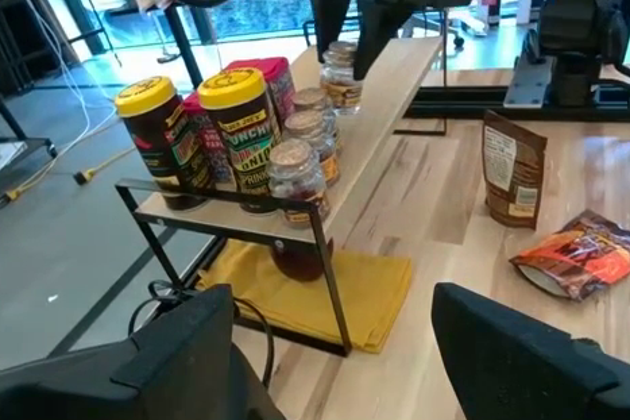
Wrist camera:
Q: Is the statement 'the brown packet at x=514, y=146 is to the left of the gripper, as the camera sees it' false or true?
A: False
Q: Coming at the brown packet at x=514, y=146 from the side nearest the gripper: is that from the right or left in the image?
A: Left
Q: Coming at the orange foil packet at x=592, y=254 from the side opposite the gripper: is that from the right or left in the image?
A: Right
